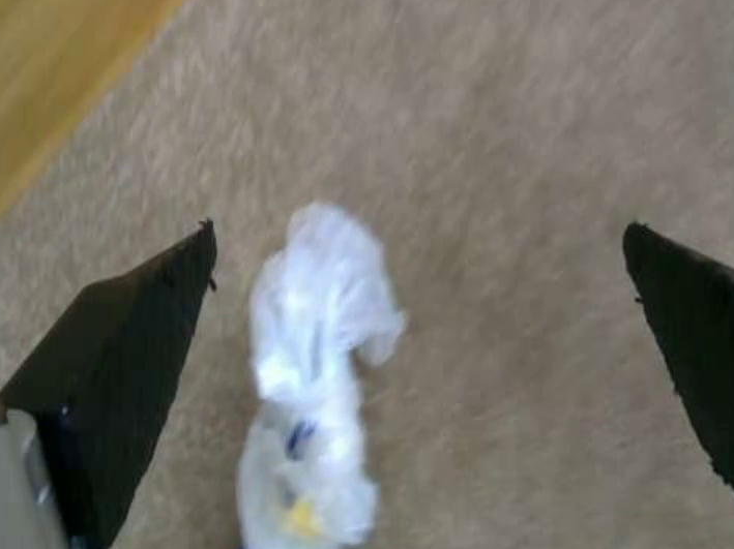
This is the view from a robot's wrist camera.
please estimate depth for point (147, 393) Roughly 9.2 cm.
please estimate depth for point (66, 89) Roughly 34.0 cm.
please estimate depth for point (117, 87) Roughly 36.1 cm.
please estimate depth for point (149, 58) Roughly 36.2 cm.
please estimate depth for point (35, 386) Roughly 7.5 cm.
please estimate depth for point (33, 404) Roughly 7.3 cm.
